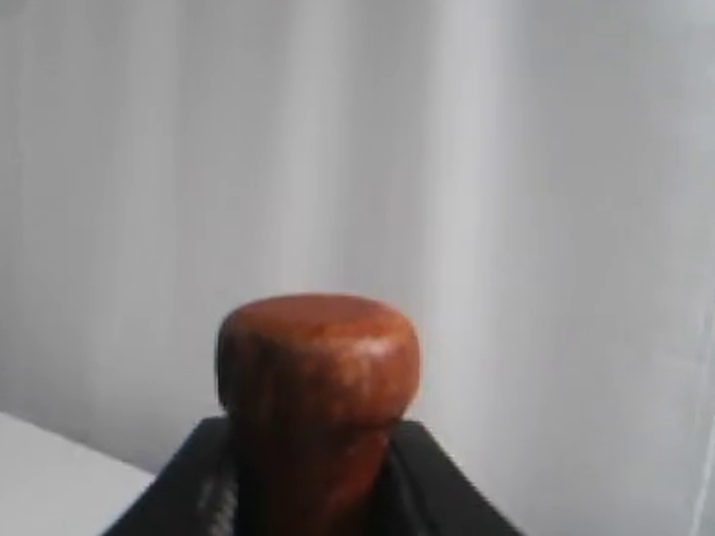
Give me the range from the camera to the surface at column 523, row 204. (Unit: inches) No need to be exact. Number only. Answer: 29
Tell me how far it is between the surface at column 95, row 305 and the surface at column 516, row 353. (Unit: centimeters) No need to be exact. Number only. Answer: 51
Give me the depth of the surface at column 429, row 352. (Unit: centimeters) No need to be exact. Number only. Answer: 80
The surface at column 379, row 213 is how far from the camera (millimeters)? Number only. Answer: 815
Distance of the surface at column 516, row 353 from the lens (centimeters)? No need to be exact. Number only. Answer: 76
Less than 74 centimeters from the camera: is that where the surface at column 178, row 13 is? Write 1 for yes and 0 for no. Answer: 0
